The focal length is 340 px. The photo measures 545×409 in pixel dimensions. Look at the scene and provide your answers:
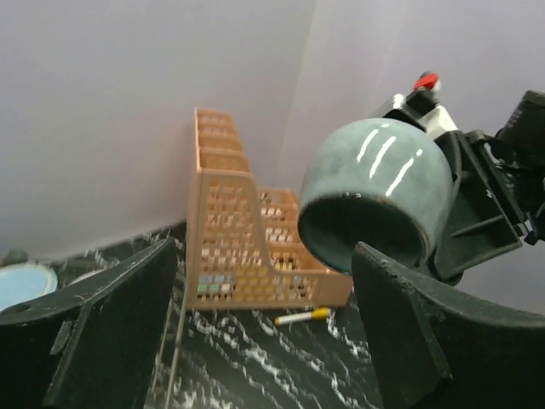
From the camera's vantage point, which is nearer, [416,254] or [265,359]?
[416,254]

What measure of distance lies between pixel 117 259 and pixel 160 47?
428 millimetres

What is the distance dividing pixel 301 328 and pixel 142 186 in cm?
45.0

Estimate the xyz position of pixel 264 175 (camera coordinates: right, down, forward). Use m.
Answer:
(-0.006, -0.095, 1.036)

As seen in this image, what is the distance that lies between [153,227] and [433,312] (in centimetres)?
78.1

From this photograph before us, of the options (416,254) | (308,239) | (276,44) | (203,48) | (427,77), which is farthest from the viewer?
(276,44)

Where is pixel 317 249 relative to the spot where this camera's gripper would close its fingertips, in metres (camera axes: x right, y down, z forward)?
(0.037, 0.010, 0.080)

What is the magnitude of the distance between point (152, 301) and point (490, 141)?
31.9cm

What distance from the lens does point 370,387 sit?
52.7 centimetres

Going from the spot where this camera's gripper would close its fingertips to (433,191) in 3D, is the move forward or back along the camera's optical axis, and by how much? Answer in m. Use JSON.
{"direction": "forward", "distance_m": 0.038}

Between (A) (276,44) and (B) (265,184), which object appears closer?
(A) (276,44)

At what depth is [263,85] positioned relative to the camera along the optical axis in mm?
855

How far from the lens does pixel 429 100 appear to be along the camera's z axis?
0.29 metres

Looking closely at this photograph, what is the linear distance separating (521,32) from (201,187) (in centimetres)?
57.6

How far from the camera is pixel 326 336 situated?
0.60 meters

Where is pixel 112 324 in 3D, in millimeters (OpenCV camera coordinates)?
(-42, 32, 91)

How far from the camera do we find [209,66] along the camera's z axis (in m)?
0.73

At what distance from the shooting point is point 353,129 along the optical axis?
0.21 m

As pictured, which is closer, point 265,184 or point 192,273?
point 192,273

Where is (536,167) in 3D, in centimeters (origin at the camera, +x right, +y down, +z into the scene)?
(24.8, -3.6, 30.2)

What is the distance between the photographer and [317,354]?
22.17 inches

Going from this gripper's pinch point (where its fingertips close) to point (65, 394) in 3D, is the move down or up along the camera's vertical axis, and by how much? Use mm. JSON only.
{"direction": "down", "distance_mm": 22}

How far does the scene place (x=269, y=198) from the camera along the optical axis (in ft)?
2.93

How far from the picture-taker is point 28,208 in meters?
0.59

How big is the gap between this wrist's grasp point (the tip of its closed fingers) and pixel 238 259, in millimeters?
426

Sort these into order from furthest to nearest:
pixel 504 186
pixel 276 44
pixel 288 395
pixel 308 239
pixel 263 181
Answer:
pixel 263 181 → pixel 276 44 → pixel 288 395 → pixel 504 186 → pixel 308 239

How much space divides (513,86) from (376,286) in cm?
63.4
